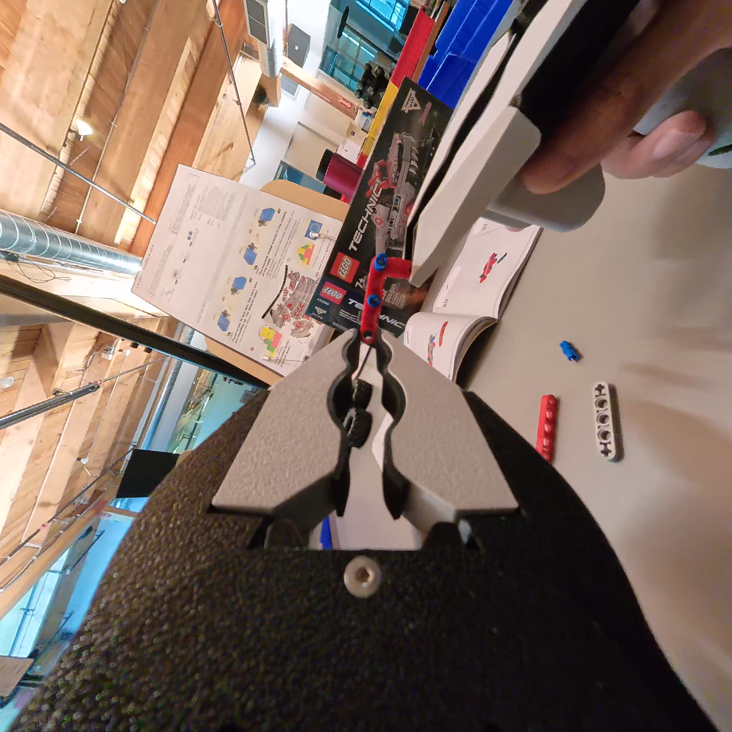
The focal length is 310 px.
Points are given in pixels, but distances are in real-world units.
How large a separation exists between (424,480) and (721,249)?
0.564 ft

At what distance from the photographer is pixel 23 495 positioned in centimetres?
446.2

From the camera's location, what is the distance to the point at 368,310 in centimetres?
13.8

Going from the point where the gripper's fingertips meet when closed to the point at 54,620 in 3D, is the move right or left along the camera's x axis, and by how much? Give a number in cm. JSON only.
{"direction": "left", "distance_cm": 485.1}

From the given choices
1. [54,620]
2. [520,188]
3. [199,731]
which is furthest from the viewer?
[54,620]

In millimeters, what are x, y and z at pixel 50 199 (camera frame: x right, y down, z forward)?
(-3116, -1644, 3034)

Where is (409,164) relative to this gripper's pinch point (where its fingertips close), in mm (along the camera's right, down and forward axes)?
(55, -242, 238)

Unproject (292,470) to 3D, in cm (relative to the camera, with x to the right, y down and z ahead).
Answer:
(-1.7, 2.4, 7.2)

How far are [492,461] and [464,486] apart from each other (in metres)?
0.01

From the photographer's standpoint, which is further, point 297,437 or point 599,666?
point 297,437

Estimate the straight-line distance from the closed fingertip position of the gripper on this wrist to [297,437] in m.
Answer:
0.08

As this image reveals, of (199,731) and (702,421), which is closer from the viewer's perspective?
(199,731)

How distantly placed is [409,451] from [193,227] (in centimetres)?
69.5

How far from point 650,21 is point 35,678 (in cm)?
512.5

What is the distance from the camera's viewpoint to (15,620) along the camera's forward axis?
4523 millimetres

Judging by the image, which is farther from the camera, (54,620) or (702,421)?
(54,620)

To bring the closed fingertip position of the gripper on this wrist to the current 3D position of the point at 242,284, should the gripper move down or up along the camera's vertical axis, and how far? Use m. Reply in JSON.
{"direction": "up", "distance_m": 0.134}

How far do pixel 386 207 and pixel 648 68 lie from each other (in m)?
0.33

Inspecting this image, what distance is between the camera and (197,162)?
194.27 inches

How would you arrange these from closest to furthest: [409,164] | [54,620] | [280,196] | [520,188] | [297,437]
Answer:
[297,437], [520,188], [409,164], [280,196], [54,620]

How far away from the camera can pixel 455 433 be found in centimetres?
8.2

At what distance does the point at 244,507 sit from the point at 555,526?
2.48 inches

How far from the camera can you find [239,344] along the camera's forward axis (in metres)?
0.56

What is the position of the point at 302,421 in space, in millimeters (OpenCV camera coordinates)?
(-18, 15, 85)

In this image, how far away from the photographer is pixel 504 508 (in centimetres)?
6.4

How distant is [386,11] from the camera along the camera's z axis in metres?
4.60

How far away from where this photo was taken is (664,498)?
11.9 centimetres
